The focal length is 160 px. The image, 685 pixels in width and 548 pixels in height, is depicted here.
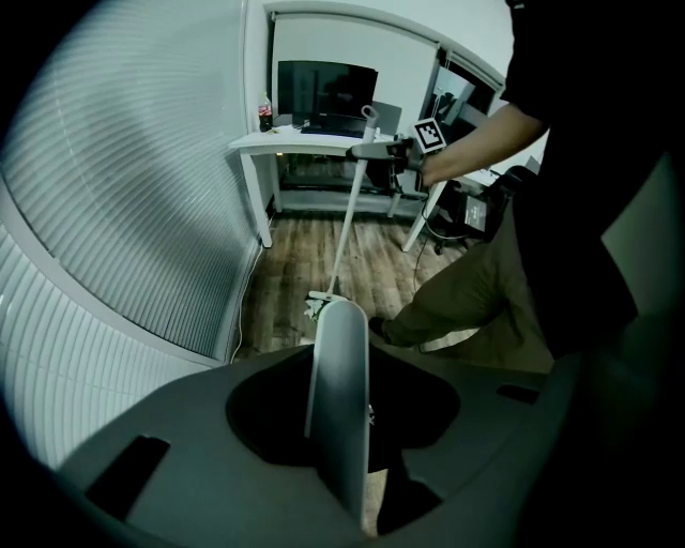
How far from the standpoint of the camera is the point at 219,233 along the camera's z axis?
0.68 m

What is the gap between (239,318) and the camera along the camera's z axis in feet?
2.60

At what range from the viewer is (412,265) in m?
1.20

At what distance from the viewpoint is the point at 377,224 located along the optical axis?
1477mm

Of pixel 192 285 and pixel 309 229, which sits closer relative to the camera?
pixel 192 285

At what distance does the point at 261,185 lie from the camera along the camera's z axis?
104.9 centimetres

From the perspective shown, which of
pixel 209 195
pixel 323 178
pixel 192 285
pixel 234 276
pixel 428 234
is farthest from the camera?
pixel 323 178

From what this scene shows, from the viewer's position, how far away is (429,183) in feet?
0.94

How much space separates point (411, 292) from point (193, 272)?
1.20 metres

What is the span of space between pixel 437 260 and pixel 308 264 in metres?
1.08

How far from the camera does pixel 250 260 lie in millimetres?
1013

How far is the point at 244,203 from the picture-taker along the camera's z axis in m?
0.91

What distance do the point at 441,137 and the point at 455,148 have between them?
35 millimetres

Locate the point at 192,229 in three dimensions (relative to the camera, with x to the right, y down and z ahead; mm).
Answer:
(-560, -159, 474)

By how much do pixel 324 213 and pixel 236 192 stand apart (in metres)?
0.83

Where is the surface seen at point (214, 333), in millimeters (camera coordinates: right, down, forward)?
(-585, 291, 614)

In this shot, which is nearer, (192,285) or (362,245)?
(192,285)
